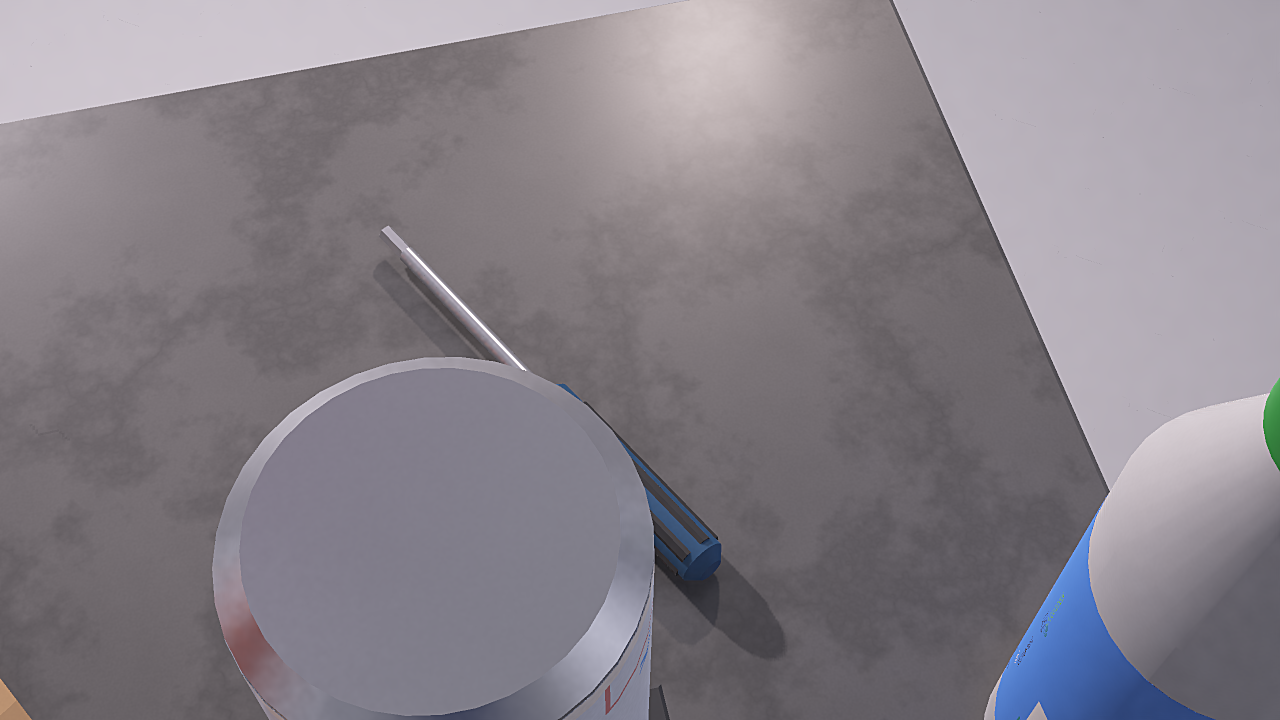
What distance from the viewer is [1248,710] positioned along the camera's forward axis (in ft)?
0.90

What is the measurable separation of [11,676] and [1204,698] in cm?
27.6

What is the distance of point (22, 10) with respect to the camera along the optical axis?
1636 millimetres

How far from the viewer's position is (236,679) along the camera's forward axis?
1.278 ft

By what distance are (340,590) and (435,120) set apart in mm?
311

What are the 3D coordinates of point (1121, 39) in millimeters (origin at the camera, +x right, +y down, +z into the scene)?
(490, -326, 1628)

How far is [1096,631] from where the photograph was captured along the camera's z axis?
29.5 centimetres

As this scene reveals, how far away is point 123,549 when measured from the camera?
407 mm

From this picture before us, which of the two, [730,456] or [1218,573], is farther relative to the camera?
[730,456]

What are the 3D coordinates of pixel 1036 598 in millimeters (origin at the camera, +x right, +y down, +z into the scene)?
(100, 60, 402)

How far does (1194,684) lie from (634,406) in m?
0.19

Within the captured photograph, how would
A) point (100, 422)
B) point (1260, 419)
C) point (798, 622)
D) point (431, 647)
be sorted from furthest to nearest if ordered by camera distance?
point (100, 422) > point (798, 622) > point (1260, 419) > point (431, 647)

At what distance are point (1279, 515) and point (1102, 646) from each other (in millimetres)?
54

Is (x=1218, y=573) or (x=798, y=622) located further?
(x=798, y=622)

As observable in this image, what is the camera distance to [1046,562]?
16.03 inches

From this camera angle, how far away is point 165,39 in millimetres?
1617

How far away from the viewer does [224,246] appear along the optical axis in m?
0.46

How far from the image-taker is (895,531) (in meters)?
0.41

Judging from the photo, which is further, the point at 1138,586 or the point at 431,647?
the point at 1138,586

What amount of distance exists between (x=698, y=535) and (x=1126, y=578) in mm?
138

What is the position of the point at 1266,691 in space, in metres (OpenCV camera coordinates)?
(0.104, 0.055, 0.267)

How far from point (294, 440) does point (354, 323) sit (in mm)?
250

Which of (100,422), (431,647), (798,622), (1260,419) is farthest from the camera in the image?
(100,422)
